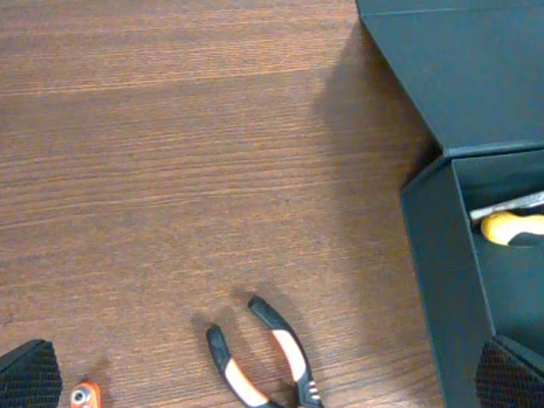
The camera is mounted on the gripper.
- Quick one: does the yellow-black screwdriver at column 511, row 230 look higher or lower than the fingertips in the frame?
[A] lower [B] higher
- B
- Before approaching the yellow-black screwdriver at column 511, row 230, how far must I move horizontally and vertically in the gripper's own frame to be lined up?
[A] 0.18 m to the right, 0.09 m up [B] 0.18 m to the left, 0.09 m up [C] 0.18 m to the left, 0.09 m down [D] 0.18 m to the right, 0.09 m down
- D
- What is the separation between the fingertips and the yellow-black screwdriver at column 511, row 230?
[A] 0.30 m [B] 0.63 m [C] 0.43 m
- A
